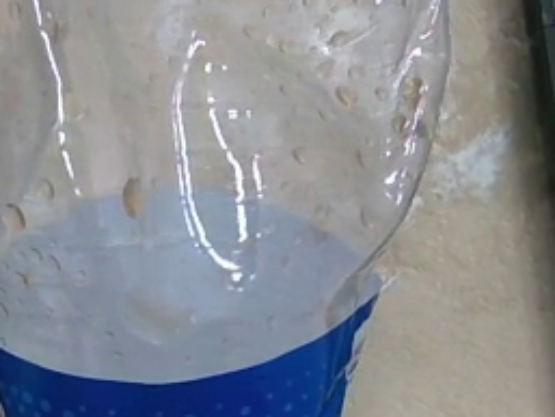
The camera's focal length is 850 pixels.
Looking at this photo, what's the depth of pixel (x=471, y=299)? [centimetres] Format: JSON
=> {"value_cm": 26.4}
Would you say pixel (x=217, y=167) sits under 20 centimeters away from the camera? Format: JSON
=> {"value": true}
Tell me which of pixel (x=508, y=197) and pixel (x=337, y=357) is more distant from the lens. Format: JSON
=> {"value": "pixel (x=508, y=197)"}
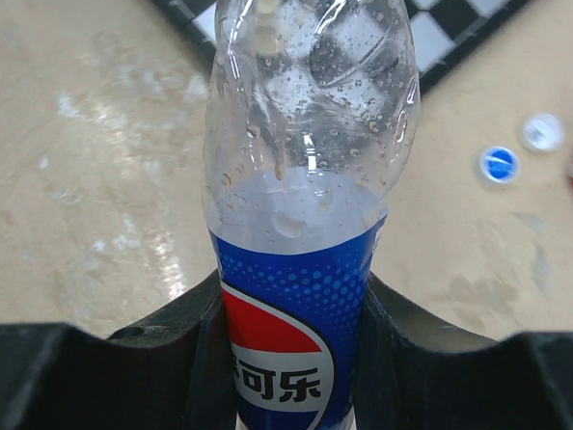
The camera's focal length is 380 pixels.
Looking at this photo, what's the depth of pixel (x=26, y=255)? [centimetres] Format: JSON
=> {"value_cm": 28.9}
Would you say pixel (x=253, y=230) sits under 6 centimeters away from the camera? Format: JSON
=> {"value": false}
